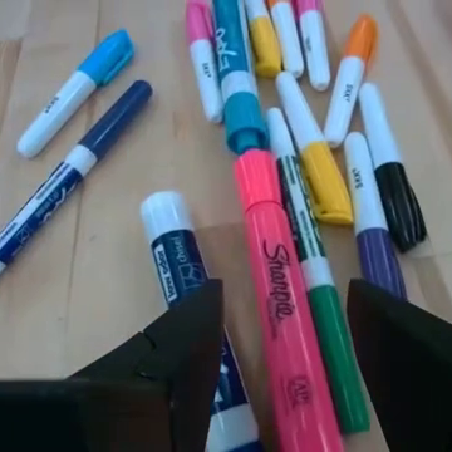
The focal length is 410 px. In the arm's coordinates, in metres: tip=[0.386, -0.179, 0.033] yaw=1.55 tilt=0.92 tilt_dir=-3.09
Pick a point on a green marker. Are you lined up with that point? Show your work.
Green marker: at (332, 339)
Going straight down, the gripper lands at: (291, 330)
Gap right in the picture: about 0.013 m
Gap up in the picture: about -0.002 m
Picture right, in the arm's axes = (cos(yaw), sin(yaw)) = (cos(1.55), sin(1.55)) = (0.021, 1.000)
Picture up, in the arm's axes = (-sin(yaw), cos(yaw)) = (-1.000, 0.021)
Move = gap right * picture right + gap up * picture up = 0.013 * (0.021, 1.000) + (-0.002) * (-1.000, 0.021) = (0.002, 0.013) m
Target = tip + move = (0.386, -0.179) + (0.002, 0.013) = (0.388, -0.166) m
Distance to move = sqrt(0.002^2 + 0.013^2) = 0.013 m
Lined up (within 0.02 m)? 0.013 < 0.02, so yes
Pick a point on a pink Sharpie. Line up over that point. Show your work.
Pink Sharpie: at (281, 269)
Going straight down, the gripper lands at: (291, 330)
Gap right in the picture: about -0.002 m
Gap up in the picture: about 0.021 m
Picture right, in the arm's axes = (cos(yaw), sin(yaw)) = (cos(1.55), sin(1.55)) = (0.021, 1.000)
Picture up, in the arm's axes = (-sin(yaw), cos(yaw)) = (-1.000, 0.021)
Move = gap right * picture right + gap up * picture up = -0.002 * (0.021, 1.000) + 0.021 * (-1.000, 0.021) = (-0.021, -0.002) m
Target = tip + move = (0.386, -0.179) + (-0.021, -0.002) = (0.365, -0.181) m
Distance to move = sqrt((-0.021)^2 + (-0.002)^2) = 0.021 m
Lined up before the move (within 0.02 m)? 0.021 >= 0.02, so no
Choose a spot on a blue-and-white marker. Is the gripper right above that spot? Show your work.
Blue-and-white marker: at (177, 256)
Going straight down, the gripper lands at: (291, 330)
Gap right in the picture: about -0.039 m
Gap up in the picture: about 0.026 m
Picture right, in the arm's axes = (cos(yaw), sin(yaw)) = (cos(1.55), sin(1.55)) = (0.021, 1.000)
Picture up, in the arm's axes = (-sin(yaw), cos(yaw)) = (-1.000, 0.021)
Move = gap right * picture right + gap up * picture up = -0.039 * (0.021, 1.000) + 0.026 * (-1.000, 0.021) = (-0.027, -0.038) m
Target = tip + move = (0.386, -0.179) + (-0.027, -0.038) = (0.359, -0.217) m
Distance to move = sqrt((-0.027)^2 + (-0.038)^2) = 0.047 m
Lined up (within 0.02 m)? 0.047 >= 0.02, so no
